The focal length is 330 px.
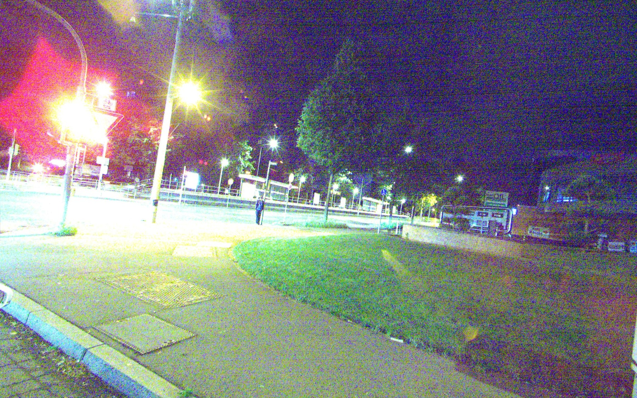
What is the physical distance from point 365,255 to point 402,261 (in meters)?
0.79

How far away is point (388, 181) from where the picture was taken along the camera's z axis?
3810 cm

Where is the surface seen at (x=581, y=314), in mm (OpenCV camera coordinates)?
(3710, 1463, 4652)

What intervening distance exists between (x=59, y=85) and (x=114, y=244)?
161 feet

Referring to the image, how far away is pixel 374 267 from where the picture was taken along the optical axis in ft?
20.3

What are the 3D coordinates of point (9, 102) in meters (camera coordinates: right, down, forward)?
(-38.10, -12.43, 40.20)

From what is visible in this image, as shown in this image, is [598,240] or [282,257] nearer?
[282,257]

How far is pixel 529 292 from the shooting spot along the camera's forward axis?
5242 mm

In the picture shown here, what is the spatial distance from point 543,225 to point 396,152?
37.3 meters

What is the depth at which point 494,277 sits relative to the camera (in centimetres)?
575

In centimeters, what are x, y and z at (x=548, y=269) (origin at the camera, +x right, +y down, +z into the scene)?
(449, 116, 643)

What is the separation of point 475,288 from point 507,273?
1.08 m

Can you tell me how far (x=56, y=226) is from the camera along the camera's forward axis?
9980mm

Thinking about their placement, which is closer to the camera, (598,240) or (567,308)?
(567,308)

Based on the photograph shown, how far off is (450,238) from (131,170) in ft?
216

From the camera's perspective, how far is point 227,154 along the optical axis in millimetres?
54345

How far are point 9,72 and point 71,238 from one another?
48.7 m

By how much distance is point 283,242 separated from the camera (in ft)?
31.2

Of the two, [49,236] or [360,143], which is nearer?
[49,236]

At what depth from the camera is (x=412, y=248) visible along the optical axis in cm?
717

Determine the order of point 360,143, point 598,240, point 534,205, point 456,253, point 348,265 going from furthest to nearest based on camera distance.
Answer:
point 534,205, point 360,143, point 598,240, point 456,253, point 348,265

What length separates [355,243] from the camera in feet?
26.9

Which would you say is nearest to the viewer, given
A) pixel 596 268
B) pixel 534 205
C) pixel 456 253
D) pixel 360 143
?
pixel 456 253
